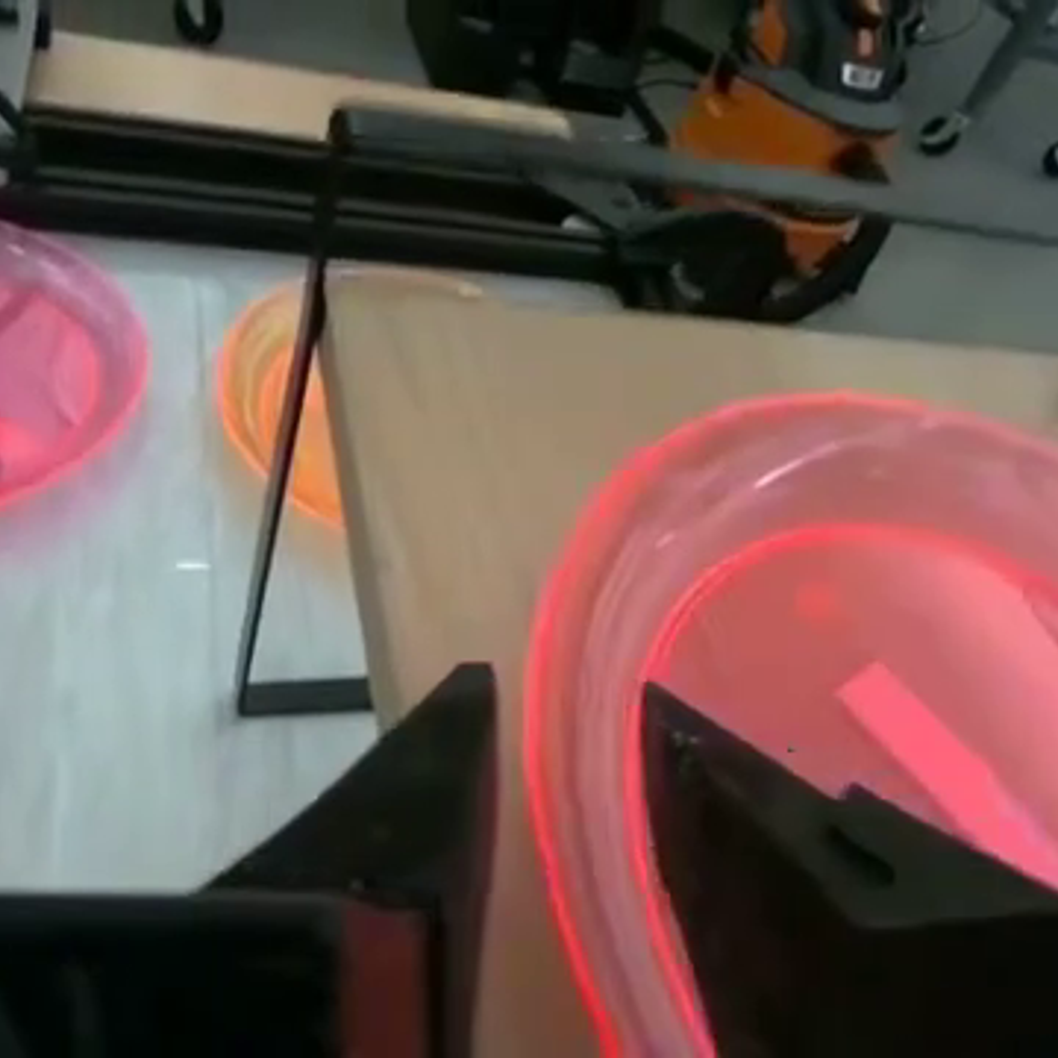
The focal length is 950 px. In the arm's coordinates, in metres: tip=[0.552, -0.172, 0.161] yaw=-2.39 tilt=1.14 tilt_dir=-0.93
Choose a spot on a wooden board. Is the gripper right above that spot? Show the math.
Wooden board: pixel (459, 442)
Where the gripper would land: (531, 735)
Offset right in the image: about -0.009 m
Offset up in the image: about 0.052 m
Image right, in the arm's axes = (cos(yaw), sin(yaw)) = (cos(-2.39), sin(-2.39)) = (-0.731, -0.683)
Image up, in the arm's axes = (-sin(yaw), cos(yaw)) = (0.683, -0.731)
Move = offset right * image right + offset up * image up = -0.009 * (-0.731, -0.683) + 0.052 * (0.683, -0.731) = (0.042, -0.032) m
Goal = tip + move = (0.552, -0.172) + (0.042, -0.032) = (0.594, -0.204) m
Length of the move = sqrt(0.042^2 + (-0.032)^2) = 0.053 m
Lined up (within 0.02 m)? 0.053 >= 0.02, so no
